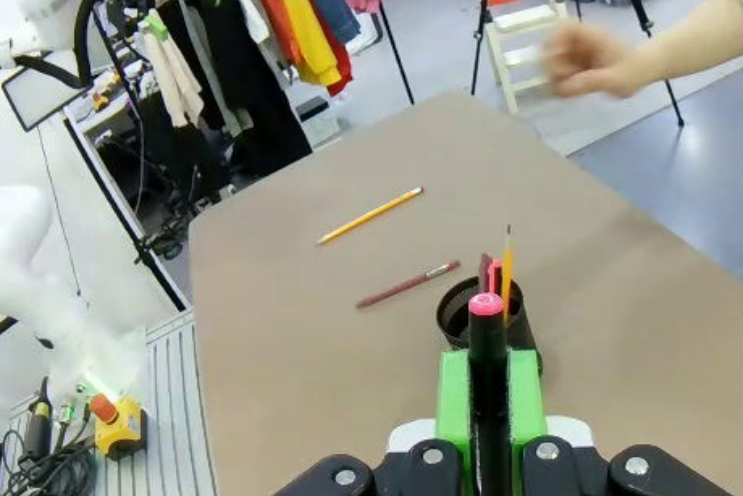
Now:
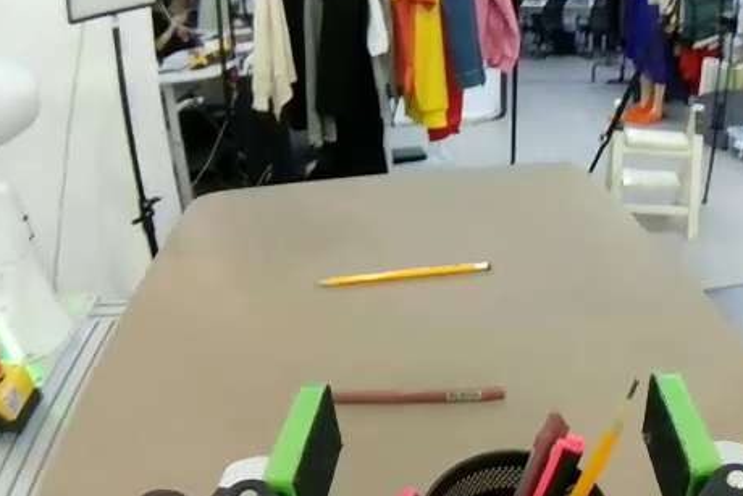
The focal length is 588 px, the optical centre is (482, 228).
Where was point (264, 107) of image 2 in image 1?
[183, 122]
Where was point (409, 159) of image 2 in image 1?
[313, 112]
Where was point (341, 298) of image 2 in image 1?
[336, 247]
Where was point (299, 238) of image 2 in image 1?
[286, 219]
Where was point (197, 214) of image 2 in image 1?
[203, 233]
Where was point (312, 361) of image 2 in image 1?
[338, 291]
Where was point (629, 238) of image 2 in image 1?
[508, 136]
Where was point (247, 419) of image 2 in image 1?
[318, 340]
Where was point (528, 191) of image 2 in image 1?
[429, 124]
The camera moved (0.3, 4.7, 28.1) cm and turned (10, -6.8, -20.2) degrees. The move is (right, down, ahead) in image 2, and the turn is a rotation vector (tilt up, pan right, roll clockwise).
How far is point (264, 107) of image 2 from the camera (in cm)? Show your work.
Match in image 1: (183, 122)
Lens distortion: too large to triangulate
Depth ≈ 180.9 cm
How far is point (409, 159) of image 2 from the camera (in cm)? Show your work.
Match in image 1: (313, 112)
Lens distortion: too large to triangulate
Depth ≈ 335.1 cm
